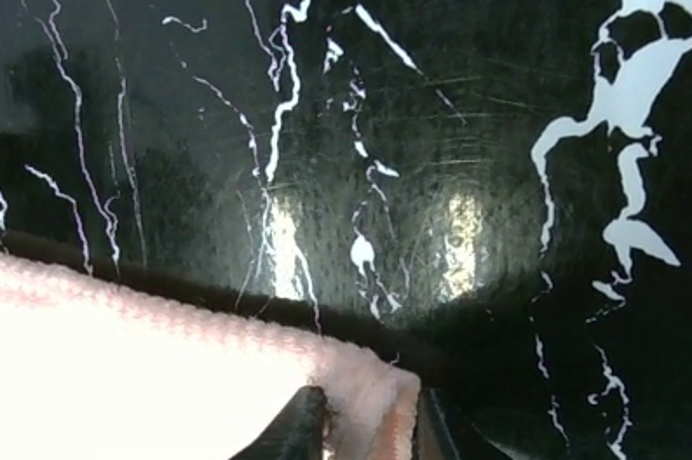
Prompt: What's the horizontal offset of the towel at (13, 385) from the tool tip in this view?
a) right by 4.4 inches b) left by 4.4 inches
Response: b) left by 4.4 inches

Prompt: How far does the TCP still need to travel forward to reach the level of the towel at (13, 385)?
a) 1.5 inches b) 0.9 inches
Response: a) 1.5 inches

